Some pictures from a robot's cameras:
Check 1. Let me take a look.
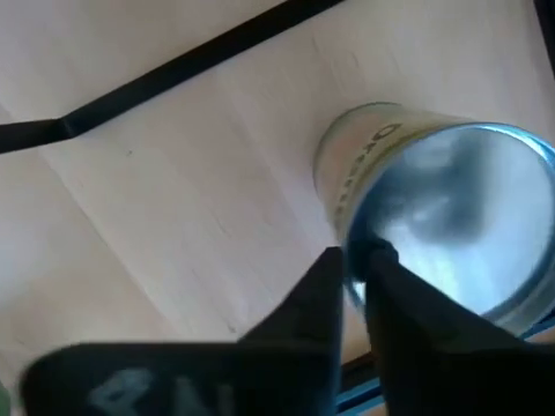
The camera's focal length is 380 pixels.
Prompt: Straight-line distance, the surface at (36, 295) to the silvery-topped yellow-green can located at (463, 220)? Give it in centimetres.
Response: About 21.9 centimeters.

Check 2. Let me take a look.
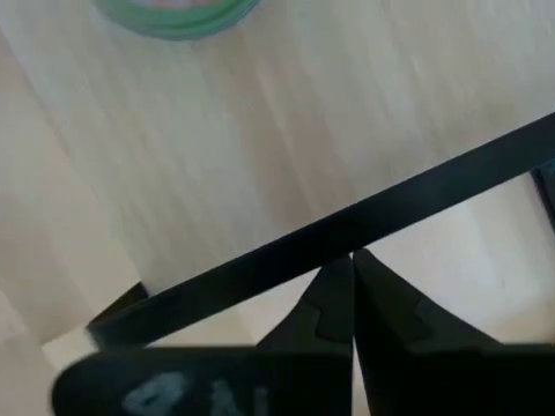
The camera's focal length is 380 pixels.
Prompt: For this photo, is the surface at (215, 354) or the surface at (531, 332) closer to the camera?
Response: The surface at (215, 354).

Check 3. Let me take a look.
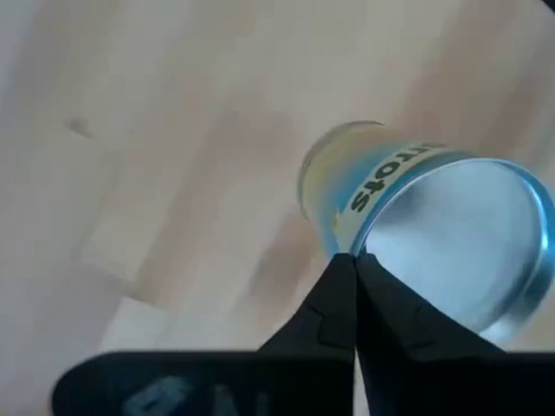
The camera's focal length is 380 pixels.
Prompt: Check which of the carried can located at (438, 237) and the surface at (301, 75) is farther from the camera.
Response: The surface at (301, 75).

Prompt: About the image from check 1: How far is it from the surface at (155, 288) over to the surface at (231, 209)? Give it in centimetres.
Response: About 6.3 centimeters.

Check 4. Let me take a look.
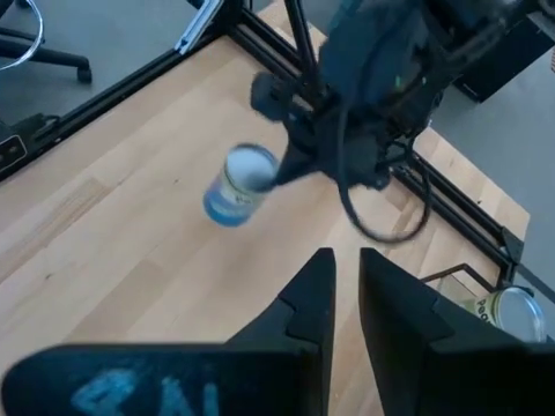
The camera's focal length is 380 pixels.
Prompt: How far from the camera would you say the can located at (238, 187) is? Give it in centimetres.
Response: About 43.3 centimeters.

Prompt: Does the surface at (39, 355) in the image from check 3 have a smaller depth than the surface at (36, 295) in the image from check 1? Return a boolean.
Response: False

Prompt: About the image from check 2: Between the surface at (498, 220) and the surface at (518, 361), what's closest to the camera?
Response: The surface at (518, 361).

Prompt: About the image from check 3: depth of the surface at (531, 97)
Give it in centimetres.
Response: About 36.3 centimeters.

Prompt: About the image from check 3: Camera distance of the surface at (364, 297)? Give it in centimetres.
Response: About 7.8 centimeters.

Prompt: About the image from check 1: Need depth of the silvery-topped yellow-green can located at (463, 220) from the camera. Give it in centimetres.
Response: About 10.3 centimeters.

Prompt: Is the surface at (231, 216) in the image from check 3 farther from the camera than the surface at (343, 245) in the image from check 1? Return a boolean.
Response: True

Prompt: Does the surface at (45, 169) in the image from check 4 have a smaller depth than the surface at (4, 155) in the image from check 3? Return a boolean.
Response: False

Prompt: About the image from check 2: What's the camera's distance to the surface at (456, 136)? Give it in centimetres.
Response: About 11.6 centimeters.

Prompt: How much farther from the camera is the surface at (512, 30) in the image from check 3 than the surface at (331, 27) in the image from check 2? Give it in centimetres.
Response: 22.7 centimeters.

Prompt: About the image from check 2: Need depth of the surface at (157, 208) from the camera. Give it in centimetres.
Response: About 12.6 centimeters.

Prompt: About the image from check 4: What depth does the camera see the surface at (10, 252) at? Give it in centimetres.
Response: About 46.3 centimeters.

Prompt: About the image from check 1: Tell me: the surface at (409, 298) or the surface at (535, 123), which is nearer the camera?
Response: The surface at (409, 298).

